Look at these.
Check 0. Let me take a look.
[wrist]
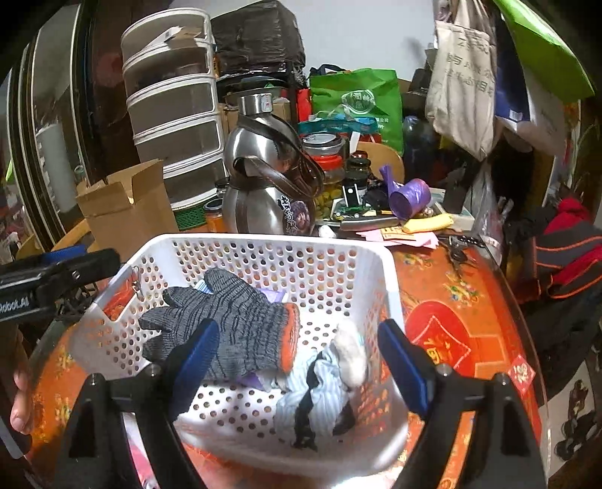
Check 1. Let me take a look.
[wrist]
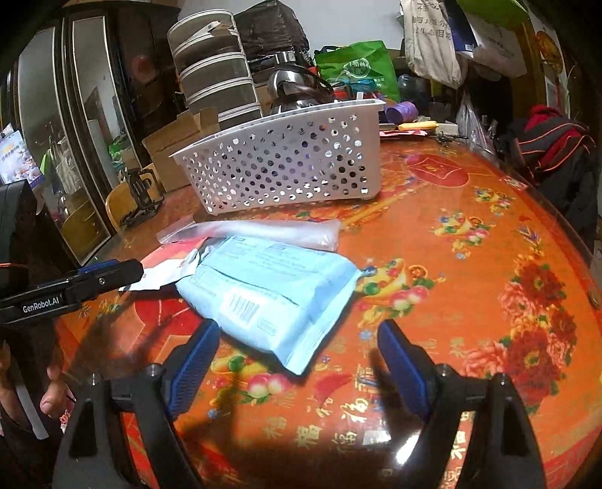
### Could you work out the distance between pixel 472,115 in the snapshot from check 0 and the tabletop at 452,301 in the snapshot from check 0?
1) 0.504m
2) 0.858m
1)

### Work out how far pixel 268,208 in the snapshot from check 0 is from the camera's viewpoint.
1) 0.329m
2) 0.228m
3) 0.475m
1)

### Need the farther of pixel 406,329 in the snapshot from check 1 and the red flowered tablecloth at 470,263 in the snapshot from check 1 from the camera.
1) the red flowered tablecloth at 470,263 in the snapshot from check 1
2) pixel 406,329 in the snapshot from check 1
1)

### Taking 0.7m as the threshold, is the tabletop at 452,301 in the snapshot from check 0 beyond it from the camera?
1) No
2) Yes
1)

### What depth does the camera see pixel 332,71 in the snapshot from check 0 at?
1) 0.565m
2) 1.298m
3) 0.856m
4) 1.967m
3)

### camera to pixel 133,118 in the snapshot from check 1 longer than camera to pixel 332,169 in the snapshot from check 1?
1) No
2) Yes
2)

